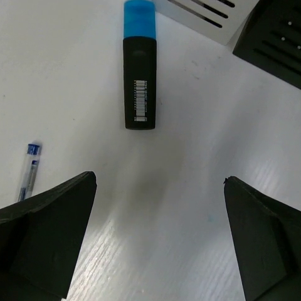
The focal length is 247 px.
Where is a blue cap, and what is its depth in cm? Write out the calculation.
Position in the image: (140, 20)
Endpoints: (124, 19), (154, 19)
Apparent size = 154 - 124 = 30 px
Real size ~ 2.4 cm
Depth = focal length * real size / apparent size = 247 * 2.4 / 30 = 19.8 cm
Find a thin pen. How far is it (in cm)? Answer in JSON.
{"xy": [29, 170], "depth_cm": 19.2}
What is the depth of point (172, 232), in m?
0.201
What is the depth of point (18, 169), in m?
0.191
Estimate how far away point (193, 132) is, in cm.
21.0
